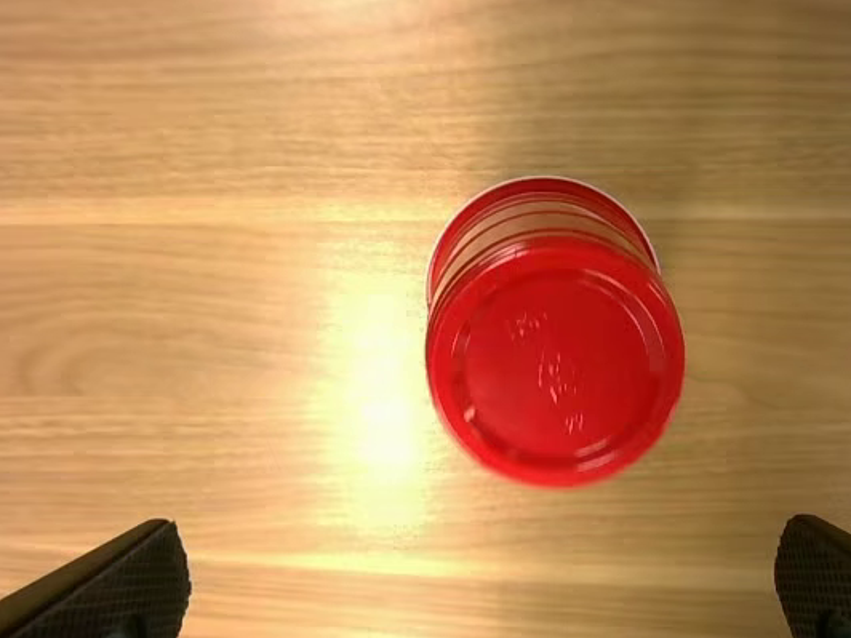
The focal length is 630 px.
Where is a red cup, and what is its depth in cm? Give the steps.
Position in the image: (557, 336)
Opposite edges: (427, 331), (680, 331)
Span in pixels = 680 - 427 = 253 px
Real span ~ 5.9 cm
Depth = focal length * real span / span in pixels = 630 * 5.9 / 253 = 14.7 cm
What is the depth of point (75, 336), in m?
0.274
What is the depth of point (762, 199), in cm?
24.0
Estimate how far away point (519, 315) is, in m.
0.144
